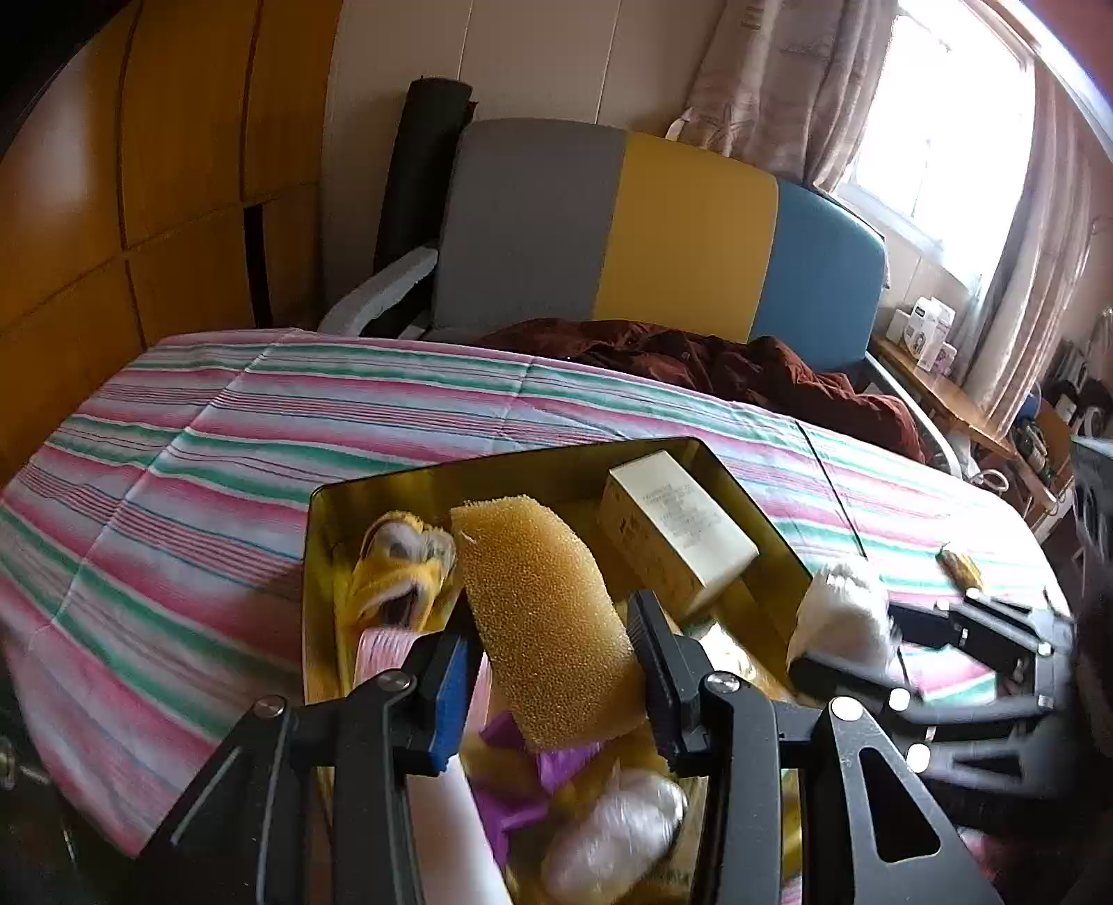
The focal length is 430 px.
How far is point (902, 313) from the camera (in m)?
1.02
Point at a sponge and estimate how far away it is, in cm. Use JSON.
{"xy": [570, 677], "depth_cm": 8.9}
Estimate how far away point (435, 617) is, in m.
0.24
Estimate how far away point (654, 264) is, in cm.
84.2
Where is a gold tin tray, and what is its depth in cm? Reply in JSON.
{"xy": [565, 479], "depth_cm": 30.0}
